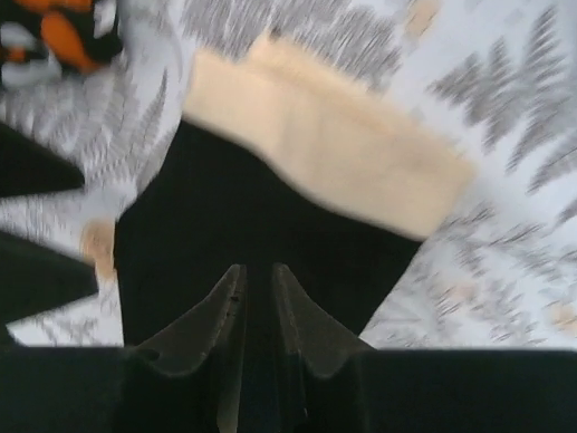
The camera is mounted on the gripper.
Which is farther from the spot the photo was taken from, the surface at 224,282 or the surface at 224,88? My answer is the surface at 224,88.
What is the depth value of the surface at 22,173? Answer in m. I'd estimate 0.164 m.
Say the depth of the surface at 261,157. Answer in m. Around 0.222 m.
